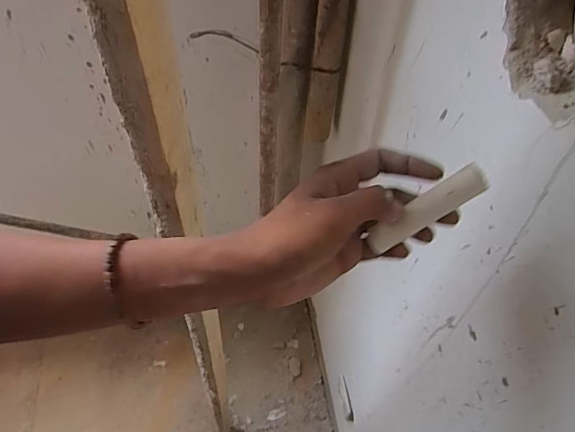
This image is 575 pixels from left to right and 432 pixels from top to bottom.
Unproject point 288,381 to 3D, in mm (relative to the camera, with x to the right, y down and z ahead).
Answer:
(2, 492, 1371)

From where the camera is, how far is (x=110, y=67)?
0.969ft

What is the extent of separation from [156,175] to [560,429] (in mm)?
347

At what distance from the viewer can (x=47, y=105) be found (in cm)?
80.4

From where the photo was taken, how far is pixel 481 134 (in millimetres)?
375

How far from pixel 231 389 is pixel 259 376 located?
3.51 inches

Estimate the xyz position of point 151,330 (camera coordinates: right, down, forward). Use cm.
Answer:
(-42.1, 35.3, 142.1)

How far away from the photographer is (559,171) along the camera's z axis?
286 millimetres

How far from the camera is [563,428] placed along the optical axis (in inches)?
12.16

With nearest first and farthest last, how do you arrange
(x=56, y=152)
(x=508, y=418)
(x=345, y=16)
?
(x=508, y=418)
(x=345, y=16)
(x=56, y=152)

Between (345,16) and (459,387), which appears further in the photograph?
(345,16)

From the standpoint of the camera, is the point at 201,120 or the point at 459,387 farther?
the point at 201,120

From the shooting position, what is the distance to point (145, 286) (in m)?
0.291

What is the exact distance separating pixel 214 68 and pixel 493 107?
0.553 metres

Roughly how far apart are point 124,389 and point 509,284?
1.265 metres

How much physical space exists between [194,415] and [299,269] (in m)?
1.187

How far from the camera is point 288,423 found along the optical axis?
4.222 ft

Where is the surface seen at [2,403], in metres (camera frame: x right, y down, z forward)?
(-0.813, 0.534, 1.316)

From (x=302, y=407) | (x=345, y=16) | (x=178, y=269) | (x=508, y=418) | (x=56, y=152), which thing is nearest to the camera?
(x=178, y=269)

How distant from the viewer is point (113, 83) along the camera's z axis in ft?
1.005

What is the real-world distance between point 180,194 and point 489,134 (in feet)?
0.853

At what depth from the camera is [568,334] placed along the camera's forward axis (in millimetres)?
296

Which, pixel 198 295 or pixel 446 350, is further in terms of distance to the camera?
pixel 446 350
